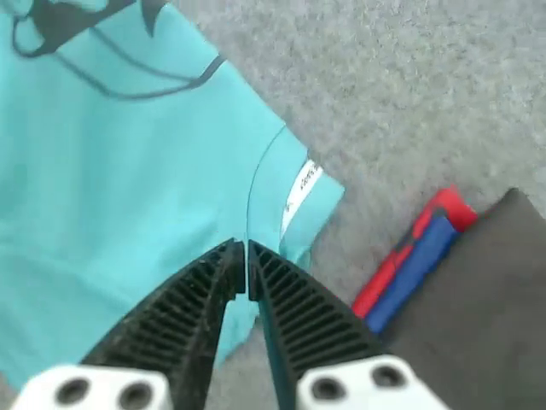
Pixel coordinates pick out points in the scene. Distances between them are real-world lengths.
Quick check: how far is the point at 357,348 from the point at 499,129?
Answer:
About 0.224 m.
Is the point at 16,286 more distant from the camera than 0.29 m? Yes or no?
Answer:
No.
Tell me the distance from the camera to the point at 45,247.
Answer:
About 0.204 m.
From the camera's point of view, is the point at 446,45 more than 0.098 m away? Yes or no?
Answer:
Yes.
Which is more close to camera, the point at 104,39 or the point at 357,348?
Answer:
The point at 357,348.
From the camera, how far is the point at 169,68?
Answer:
About 0.208 m.
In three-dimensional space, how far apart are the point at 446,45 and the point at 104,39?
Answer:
About 0.199 m.
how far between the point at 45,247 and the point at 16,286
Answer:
About 0.026 m.
